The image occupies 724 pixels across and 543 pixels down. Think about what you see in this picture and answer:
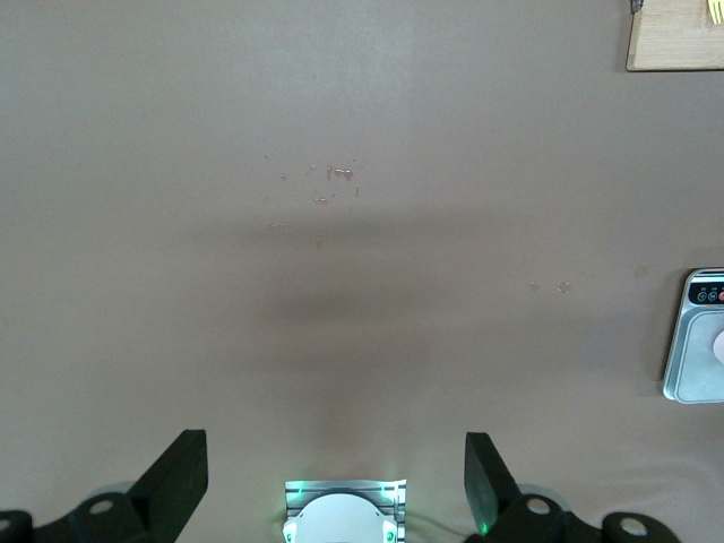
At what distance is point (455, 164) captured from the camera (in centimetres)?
54.2

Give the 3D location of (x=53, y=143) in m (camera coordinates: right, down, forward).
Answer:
(-0.375, -0.160, 0.523)

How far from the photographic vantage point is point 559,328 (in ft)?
2.034

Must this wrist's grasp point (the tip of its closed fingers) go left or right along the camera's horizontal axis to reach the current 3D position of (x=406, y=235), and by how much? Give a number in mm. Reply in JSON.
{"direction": "right", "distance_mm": 64}

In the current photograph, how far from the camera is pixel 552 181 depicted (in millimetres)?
552

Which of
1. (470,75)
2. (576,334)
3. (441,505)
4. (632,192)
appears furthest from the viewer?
(441,505)

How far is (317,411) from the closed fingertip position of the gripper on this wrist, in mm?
515

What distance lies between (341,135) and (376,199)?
8.9cm

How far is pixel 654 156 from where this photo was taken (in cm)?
54.5

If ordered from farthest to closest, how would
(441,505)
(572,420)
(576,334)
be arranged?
(441,505) > (572,420) > (576,334)

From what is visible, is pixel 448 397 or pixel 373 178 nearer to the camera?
pixel 373 178

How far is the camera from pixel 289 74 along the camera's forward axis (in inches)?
19.86

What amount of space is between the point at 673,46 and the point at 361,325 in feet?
1.640

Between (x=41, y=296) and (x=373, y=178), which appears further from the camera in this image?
(x=41, y=296)

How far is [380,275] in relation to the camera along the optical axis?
58.8 cm

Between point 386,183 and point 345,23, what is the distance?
0.185m

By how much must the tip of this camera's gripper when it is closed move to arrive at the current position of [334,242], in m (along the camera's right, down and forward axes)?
(-0.030, -0.106, 0.408)

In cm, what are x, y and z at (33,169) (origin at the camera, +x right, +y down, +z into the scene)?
(-40.7, -13.1, 53.2)

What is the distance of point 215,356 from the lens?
0.623m

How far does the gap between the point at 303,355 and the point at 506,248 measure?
31.6 cm

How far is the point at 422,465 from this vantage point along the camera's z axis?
0.695 m

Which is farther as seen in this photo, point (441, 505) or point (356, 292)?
point (441, 505)

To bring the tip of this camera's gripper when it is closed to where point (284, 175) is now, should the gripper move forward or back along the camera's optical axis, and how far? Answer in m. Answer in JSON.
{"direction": "forward", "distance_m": 0.378}

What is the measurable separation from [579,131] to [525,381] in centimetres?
35.3

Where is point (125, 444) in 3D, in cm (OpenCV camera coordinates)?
(-37.0, 25.8, 66.9)

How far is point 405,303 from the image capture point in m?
0.602

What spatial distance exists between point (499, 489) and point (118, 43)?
0.584 m
